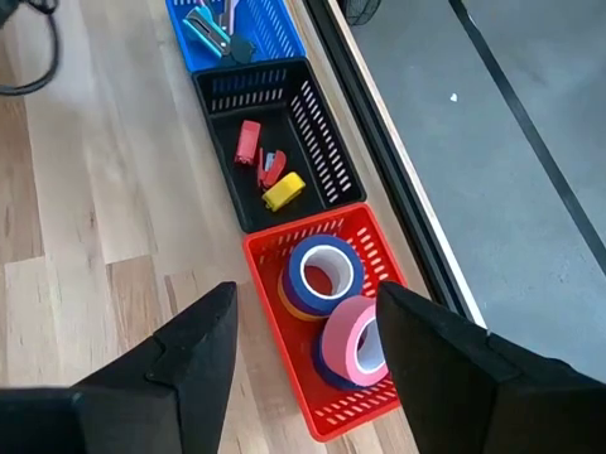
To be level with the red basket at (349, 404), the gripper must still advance 0.15 m.
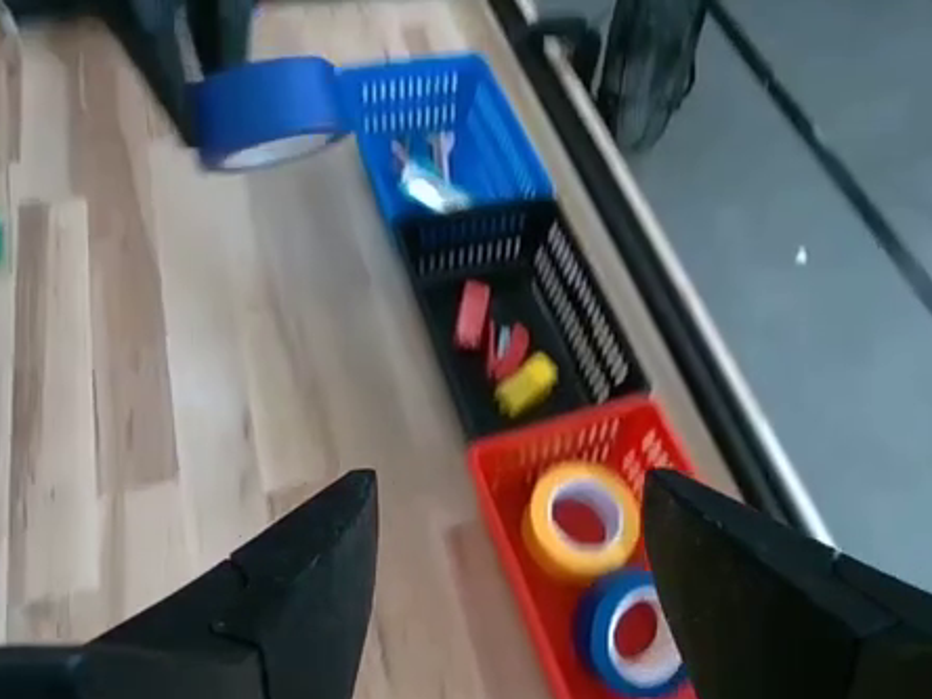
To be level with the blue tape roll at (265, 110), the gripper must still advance 0.17 m.
